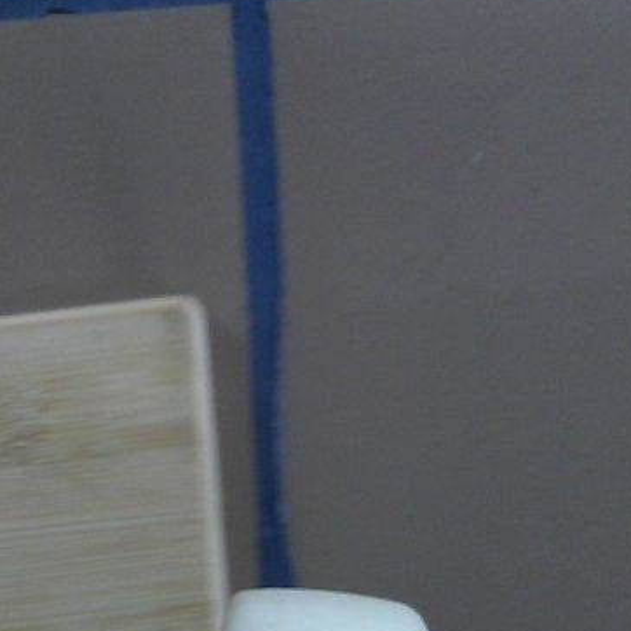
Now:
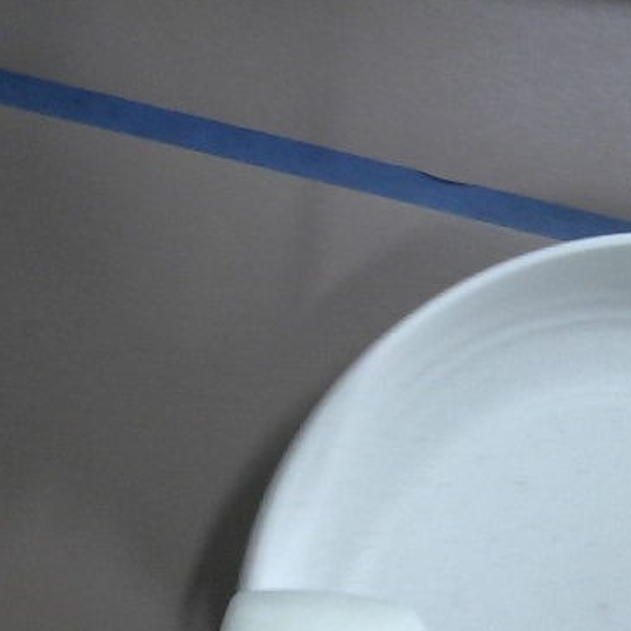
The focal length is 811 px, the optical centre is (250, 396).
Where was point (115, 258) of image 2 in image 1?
out of view
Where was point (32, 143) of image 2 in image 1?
out of view
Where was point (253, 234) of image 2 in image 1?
out of view
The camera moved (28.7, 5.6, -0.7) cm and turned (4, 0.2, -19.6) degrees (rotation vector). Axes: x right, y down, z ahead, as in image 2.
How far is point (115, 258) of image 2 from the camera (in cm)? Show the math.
Match in image 1: out of view, so can't triangulate
Depth by eye ~ 22.6 cm
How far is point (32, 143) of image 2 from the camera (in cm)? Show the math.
Match in image 1: out of view, so can't triangulate
Depth by eye ~ 22.6 cm
